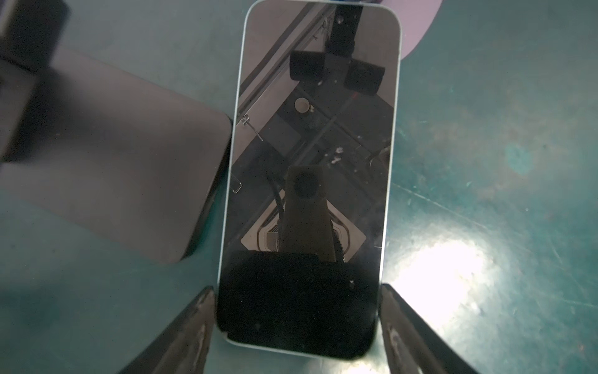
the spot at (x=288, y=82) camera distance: 3.7 inches
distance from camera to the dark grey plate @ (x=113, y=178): 3.9 inches
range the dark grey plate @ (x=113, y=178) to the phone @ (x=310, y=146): 3.7 inches
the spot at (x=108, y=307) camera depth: 4.1 inches
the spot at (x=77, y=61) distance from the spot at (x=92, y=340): 5.1 inches
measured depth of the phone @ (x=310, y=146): 3.7 inches
